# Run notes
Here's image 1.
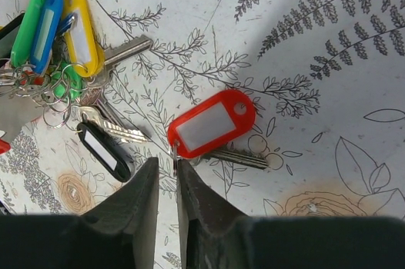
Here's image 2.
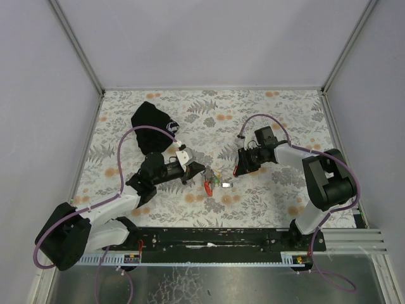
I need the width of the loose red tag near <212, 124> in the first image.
2.2 cm
